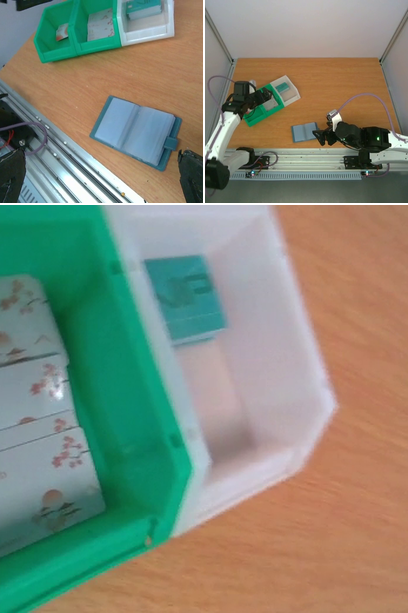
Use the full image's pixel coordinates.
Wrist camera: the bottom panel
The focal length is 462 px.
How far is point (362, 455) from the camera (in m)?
0.43
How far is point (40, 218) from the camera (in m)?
0.21
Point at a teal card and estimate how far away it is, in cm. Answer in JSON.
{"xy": [186, 297], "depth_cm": 30.9}
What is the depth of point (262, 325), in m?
0.31
